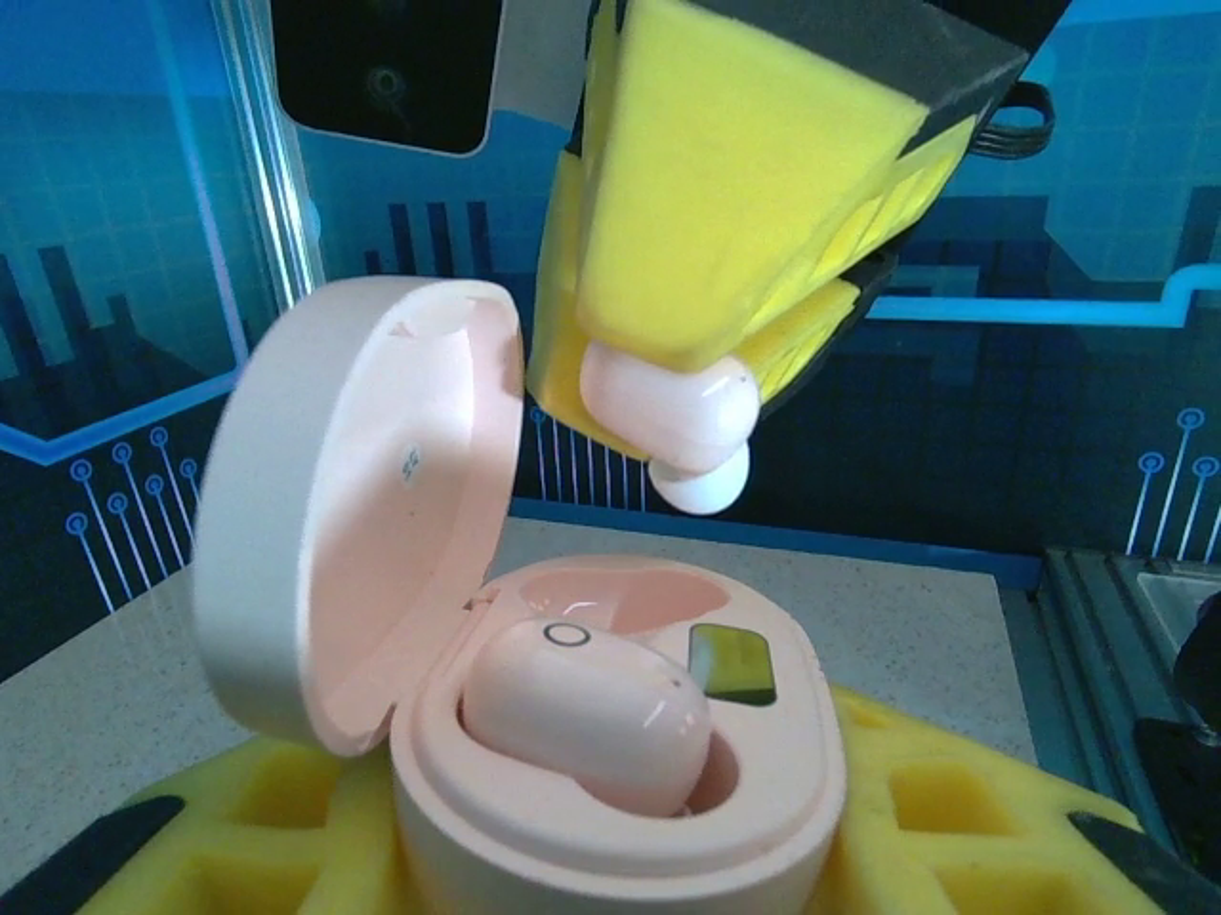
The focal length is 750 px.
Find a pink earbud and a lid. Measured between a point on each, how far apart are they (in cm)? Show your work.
Pink earbud: pixel (575, 700), depth ≈ 5.6 cm
Lid: pixel (363, 462), depth ≈ 6.7 cm
Difference in the image plane ≈ 2.7 cm
Depth difference = 6.7 - 5.6 = 1.1 cm
Distance = √(difference in the image plane² + depth difference²) = √(2.7² + 1.1²) = 2.9 cm
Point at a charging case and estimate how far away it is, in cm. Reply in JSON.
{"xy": [353, 504], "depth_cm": 6.7}
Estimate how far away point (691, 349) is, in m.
0.077
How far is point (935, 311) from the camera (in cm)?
59.3
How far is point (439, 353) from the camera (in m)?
0.080
